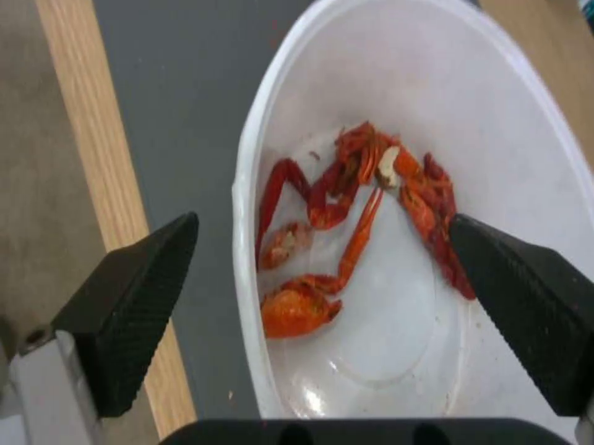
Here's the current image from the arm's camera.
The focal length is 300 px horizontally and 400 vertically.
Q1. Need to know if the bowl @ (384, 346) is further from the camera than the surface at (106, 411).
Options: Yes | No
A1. Yes

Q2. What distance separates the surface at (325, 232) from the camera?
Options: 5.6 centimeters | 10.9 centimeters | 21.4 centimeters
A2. 21.4 centimeters

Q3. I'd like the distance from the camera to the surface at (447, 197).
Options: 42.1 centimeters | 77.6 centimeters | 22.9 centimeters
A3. 22.9 centimeters

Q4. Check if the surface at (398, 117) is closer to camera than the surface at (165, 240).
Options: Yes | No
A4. No

